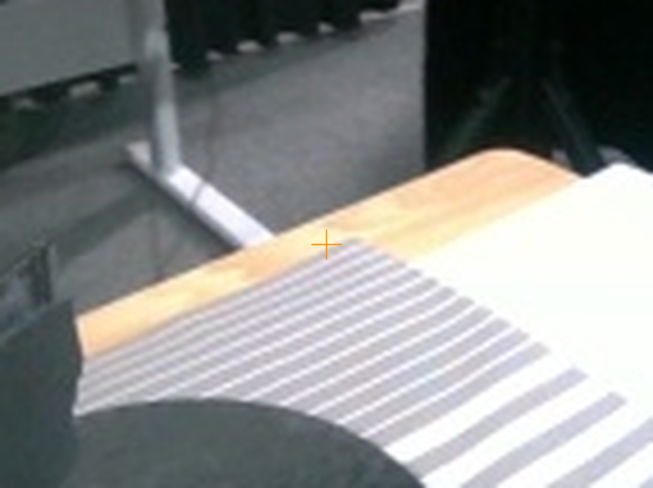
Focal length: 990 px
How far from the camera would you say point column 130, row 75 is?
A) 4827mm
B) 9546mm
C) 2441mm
C) 2441mm
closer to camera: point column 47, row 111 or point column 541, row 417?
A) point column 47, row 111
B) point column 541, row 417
B) point column 541, row 417
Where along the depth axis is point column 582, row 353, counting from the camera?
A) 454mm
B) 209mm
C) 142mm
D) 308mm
A) 454mm
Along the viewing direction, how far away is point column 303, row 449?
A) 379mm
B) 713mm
A) 379mm
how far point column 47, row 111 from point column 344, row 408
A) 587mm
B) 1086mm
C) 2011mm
C) 2011mm
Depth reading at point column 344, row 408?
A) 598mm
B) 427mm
B) 427mm
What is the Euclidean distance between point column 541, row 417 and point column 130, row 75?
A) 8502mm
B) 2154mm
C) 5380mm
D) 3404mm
B) 2154mm
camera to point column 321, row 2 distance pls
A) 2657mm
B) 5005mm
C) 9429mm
A) 2657mm
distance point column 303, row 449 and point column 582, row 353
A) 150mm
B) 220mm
A) 150mm
